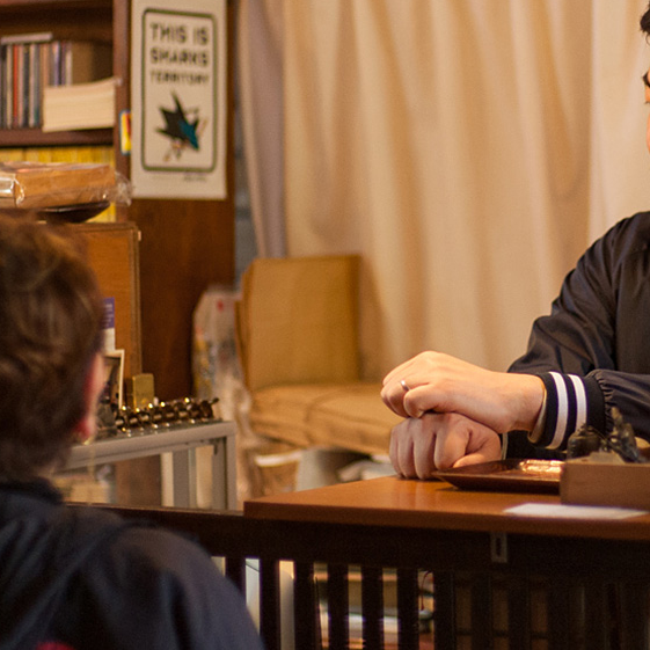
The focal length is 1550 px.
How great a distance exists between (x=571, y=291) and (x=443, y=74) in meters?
1.66

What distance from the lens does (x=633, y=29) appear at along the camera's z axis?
3.87 meters

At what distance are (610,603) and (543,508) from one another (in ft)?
2.04

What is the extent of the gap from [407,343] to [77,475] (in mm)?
1867

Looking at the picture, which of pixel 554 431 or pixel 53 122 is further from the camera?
pixel 53 122

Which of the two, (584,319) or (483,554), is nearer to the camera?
(483,554)

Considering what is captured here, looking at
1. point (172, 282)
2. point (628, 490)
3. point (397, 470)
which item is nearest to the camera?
point (628, 490)

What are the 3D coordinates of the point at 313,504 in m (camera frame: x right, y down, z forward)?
(-0.01, 0.18, 1.60)

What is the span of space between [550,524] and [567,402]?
0.56 meters

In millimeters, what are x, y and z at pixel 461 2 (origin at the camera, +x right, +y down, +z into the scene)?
(370, -871, 4151)

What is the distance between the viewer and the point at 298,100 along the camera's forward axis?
431cm

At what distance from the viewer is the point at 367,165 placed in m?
4.25

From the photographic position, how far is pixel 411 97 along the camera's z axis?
420cm

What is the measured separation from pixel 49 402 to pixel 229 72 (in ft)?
10.7

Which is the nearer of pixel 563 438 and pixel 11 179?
pixel 563 438

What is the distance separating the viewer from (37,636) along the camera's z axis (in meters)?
1.07

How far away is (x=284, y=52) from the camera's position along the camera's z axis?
4.30 meters

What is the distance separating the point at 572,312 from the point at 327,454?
61.2 inches

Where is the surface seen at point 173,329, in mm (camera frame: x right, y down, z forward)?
(-409, 12, 4164)

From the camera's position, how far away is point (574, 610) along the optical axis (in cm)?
171

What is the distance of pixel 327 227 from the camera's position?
436 centimetres

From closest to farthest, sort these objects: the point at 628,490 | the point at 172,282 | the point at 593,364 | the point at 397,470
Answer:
the point at 628,490 < the point at 397,470 < the point at 593,364 < the point at 172,282

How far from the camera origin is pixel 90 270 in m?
1.16
